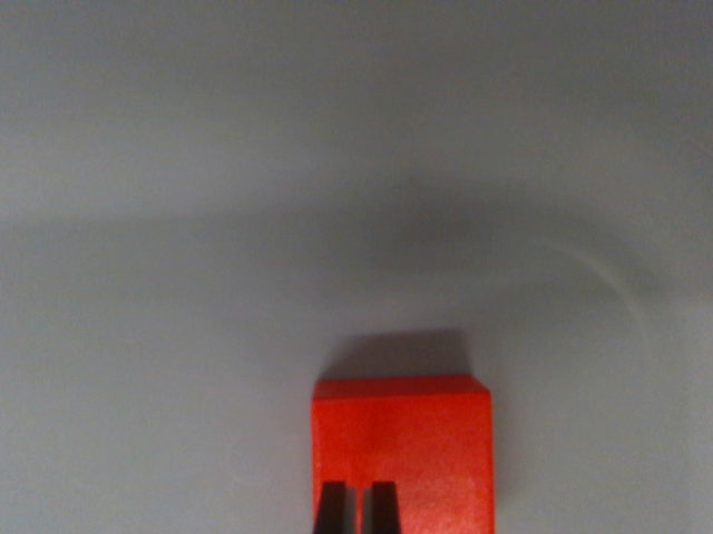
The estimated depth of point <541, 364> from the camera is 19.1 cm.
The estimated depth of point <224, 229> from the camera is 18.4 cm.
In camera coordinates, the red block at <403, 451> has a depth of 16.9 cm.
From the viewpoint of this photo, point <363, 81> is 18.3 cm away.
